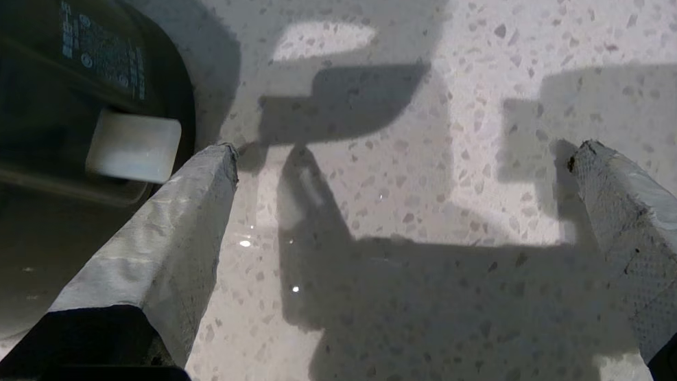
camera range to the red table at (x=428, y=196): Not in this picture
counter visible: YES
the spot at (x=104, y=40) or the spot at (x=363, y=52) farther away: The spot at (x=363, y=52)
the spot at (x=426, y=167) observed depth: 14.4 centimetres
